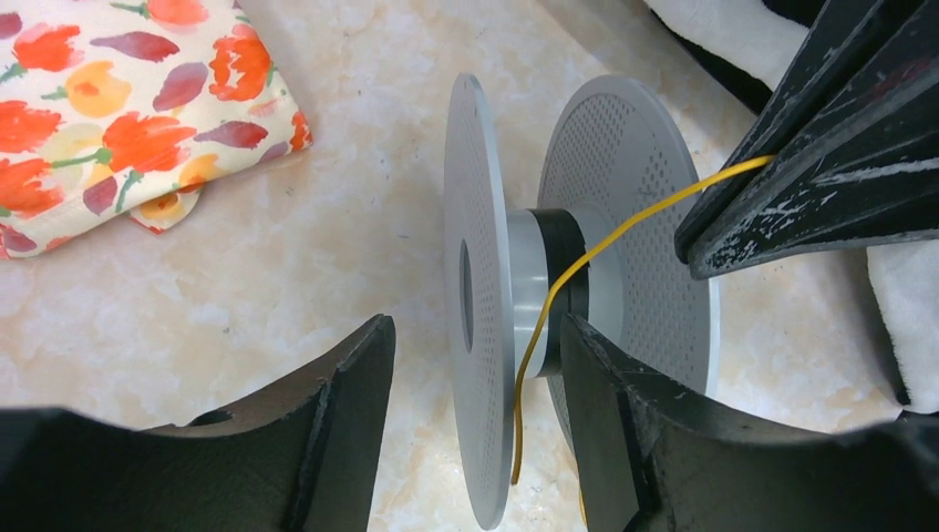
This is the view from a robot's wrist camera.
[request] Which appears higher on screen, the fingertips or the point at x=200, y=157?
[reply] the point at x=200, y=157
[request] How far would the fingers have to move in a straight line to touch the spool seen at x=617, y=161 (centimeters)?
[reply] about 9.6 centimeters
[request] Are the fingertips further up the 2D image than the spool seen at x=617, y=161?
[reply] no
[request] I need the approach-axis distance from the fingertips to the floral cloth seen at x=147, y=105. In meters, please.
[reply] about 0.157 meters
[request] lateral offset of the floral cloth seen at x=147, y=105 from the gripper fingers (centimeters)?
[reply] left by 18.5 centimeters
